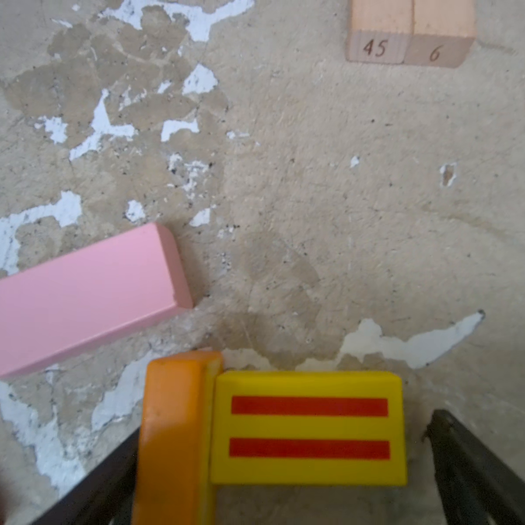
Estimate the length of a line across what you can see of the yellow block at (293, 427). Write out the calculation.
True size ≈ 5.3 cm
Edges: (213, 427), (404, 428)
Apparent size = √((404 - 213)² + (428 - 427)²) = 191 px
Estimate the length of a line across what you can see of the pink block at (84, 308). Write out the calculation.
True size ≈ 3.1 cm
Edges: (64, 255), (98, 345)
Apparent size = √((98 - 64)² + (345 - 255)²) = 96 px
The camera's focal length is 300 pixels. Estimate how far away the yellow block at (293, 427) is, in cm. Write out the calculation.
Depth = focal length · true size / apparent size = 300 · 5.3 / 191 = 8.3 cm
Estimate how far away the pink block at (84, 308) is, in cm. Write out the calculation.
Depth = focal length · true size / apparent size = 300 · 3.1 / 96 = 9.7 cm
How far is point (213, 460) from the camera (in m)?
0.080
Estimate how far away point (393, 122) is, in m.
0.124
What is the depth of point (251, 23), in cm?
13.5
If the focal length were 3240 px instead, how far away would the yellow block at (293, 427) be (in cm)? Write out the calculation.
Depth = focal length · true size / apparent size = 3240 · 5.3 / 191 = 89.9 cm
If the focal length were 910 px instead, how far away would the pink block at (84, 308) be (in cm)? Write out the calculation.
Depth = focal length · true size / apparent size = 910 · 3.1 / 96 = 29.4 cm
